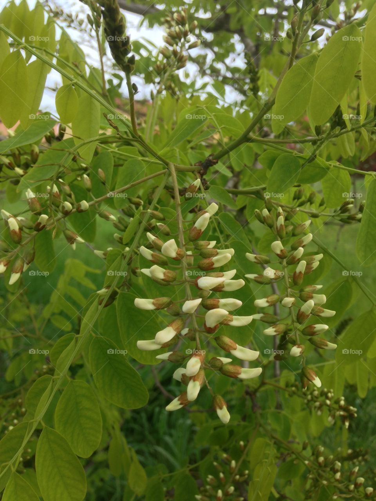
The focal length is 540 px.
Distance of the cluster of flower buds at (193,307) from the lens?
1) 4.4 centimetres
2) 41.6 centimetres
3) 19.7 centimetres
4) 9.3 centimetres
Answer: 3)
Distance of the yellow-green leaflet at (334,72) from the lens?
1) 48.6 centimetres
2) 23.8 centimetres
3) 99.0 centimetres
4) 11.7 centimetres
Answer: 2)
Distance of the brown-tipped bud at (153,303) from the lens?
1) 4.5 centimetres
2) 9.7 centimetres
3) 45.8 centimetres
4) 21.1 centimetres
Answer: 4)
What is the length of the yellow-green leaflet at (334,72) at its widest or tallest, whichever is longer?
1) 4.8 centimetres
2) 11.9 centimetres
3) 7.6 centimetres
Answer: 1)
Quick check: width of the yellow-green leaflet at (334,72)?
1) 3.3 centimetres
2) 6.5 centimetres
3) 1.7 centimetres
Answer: 3)
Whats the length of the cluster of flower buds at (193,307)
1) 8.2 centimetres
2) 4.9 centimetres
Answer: 1)
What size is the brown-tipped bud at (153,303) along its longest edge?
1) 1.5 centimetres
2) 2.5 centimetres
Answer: 1)
